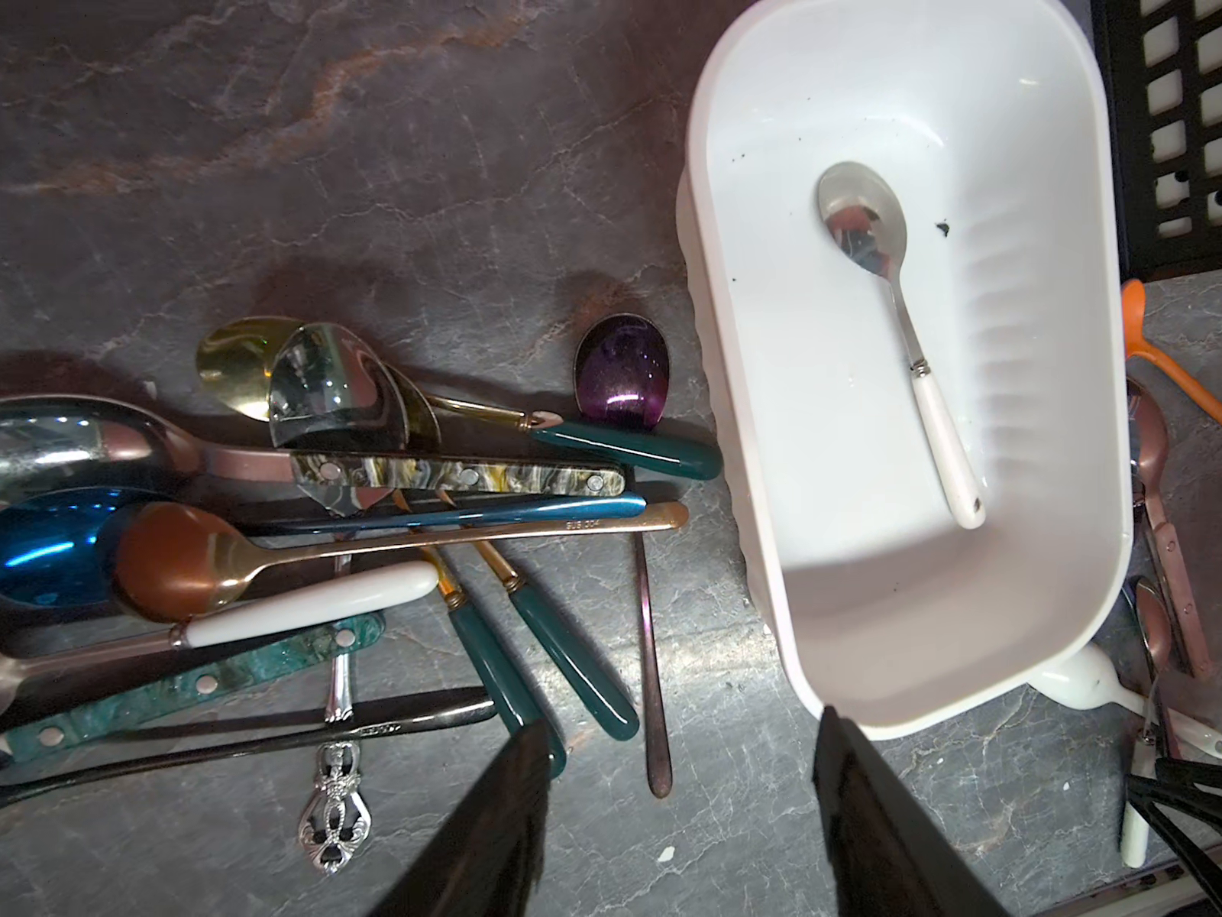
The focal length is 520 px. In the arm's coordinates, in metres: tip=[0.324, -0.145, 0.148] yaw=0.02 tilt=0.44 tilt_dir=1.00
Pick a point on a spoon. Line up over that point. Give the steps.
Spoon: at (861, 215)
Going straight down, the gripper lands at: (606, 544)
Gap right in the picture ≈ 0.115 m
Gap up in the picture ≈ 0.136 m
Picture right, in the arm's axes = (cos(yaw), sin(yaw)) = (cos(0.02), sin(0.02)) = (1.000, 0.020)
Picture up, in the arm's axes = (-sin(yaw), cos(yaw)) = (-0.020, 1.000)
Move = gap right × picture right + gap up × picture up = 0.115 × (1.000, 0.020) + 0.136 × (-0.020, 1.000) = (0.112, 0.138) m
New position = tip + move = (0.324, -0.145) + (0.112, 0.138) = (0.436, -0.007) m
Distance to move = √(0.112² + 0.138²) = 0.178 m
Lined up before the move (within 0.02 m)? 0.178 ≥ 0.02, so no
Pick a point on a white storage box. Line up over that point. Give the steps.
White storage box: at (917, 616)
Going straight down, the gripper lands at: (606, 544)
Gap right in the picture ≈ 0.153 m
Gap up in the picture ≈ -0.041 m
Picture right, in the arm's axes = (cos(yaw), sin(yaw)) = (cos(0.02), sin(0.02)) = (1.000, 0.020)
Picture up, in the arm's axes = (-sin(yaw), cos(yaw)) = (-0.020, 1.000)
Move = gap right × picture right + gap up × picture up = 0.153 × (1.000, 0.020) + (-0.041) × (-0.020, 1.000) = (0.154, -0.038) m
New position = tip + move = (0.324, -0.145) + (0.154, -0.038) = (0.478, -0.183) m
Distance to move = √(0.154² + (-0.038)²) = 0.159 m
Lined up before the move (within 0.02 m)? 0.159 ≥ 0.02, so no
